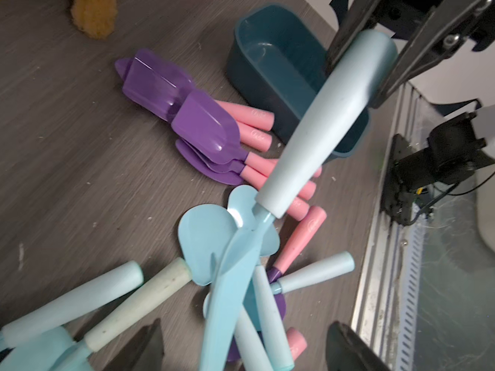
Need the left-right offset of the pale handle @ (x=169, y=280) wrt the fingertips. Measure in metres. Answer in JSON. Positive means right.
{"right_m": -0.066}

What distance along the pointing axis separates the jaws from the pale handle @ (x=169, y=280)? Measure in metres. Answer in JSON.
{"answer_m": 0.116}

